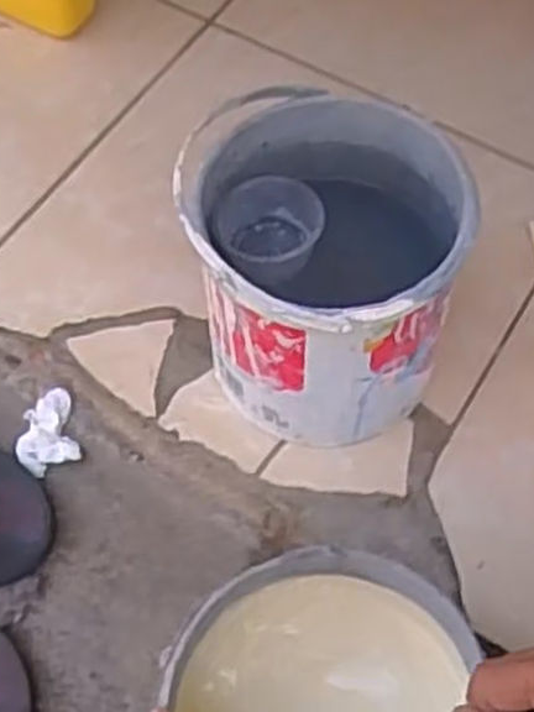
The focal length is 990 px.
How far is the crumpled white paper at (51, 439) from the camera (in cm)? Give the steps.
Endpoints: (43, 394), (43, 477)
Real size ≈ 6.6 cm
Apparent size = 477 - 394 = 83 px
Distance = focal length × real size / apparent size = 990 × 6.6 / 83 = 78.7 cm
